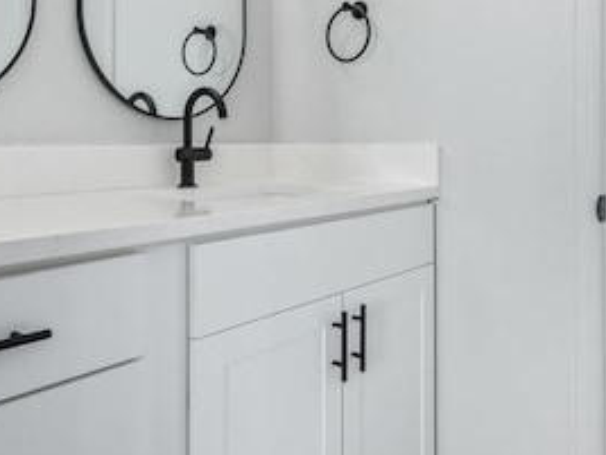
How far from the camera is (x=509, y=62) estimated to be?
1.43m

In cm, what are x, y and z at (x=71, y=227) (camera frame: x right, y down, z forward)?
(-32, -1, 89)

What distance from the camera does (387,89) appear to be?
165cm

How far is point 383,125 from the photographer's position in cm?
167

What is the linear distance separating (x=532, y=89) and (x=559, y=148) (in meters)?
0.15

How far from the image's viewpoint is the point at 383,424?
1.45 metres

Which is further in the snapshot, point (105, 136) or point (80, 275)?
point (105, 136)

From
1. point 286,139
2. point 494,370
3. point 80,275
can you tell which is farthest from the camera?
point 286,139

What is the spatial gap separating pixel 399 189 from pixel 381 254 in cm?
18

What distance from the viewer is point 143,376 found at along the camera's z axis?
980mm

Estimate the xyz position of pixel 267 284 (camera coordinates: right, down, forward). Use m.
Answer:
(-0.06, 0.10, 1.16)

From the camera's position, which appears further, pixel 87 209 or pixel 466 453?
pixel 466 453

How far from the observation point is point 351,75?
172 cm

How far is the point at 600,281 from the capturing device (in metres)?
1.38

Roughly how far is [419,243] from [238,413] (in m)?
0.64

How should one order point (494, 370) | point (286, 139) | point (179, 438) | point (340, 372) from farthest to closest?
point (286, 139) > point (494, 370) > point (340, 372) > point (179, 438)

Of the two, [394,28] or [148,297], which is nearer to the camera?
[148,297]

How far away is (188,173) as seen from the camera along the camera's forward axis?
1614 millimetres

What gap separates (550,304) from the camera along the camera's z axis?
1.45 meters

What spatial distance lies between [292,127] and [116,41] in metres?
0.59

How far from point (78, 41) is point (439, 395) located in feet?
4.09

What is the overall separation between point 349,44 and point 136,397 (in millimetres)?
1136

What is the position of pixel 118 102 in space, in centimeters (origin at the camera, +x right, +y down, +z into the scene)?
(-46, -32, 155)
